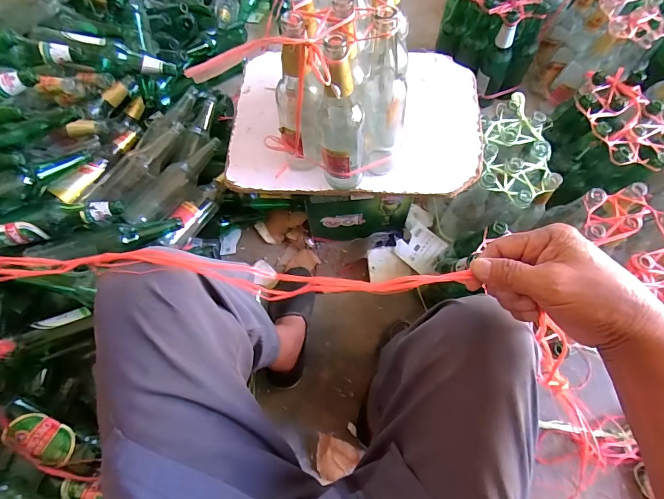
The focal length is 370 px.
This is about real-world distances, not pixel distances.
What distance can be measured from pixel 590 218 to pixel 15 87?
0.979m

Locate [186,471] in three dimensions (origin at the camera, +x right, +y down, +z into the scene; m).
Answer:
(-0.136, 0.207, 0.348)

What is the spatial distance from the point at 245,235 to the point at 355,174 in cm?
39.9

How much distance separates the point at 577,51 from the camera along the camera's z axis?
0.897m

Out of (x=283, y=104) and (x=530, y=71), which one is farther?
(x=530, y=71)

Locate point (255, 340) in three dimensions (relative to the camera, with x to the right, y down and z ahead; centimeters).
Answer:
(-10.8, 12.9, 52.8)

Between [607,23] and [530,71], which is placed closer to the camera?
[607,23]

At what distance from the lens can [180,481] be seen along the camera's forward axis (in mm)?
346

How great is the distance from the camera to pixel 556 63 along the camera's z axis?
37.35 inches

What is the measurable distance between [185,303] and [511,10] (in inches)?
36.01

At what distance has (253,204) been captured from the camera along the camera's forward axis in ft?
2.943

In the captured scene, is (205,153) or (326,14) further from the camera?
(205,153)

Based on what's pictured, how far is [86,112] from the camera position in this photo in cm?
77.0

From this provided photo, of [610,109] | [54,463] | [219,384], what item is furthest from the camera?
[610,109]

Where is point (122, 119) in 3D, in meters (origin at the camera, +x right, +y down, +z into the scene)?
(-0.460, -0.286, 0.816)

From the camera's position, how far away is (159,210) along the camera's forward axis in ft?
2.506

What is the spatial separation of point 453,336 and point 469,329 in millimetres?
16

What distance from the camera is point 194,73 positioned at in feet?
1.561

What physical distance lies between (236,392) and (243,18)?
1151 millimetres

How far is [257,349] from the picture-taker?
1.805 ft

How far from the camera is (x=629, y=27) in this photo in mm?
788

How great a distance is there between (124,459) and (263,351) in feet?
0.816

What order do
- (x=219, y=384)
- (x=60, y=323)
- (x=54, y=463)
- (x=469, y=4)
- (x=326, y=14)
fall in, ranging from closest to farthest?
(x=219, y=384) < (x=326, y=14) < (x=54, y=463) < (x=60, y=323) < (x=469, y=4)
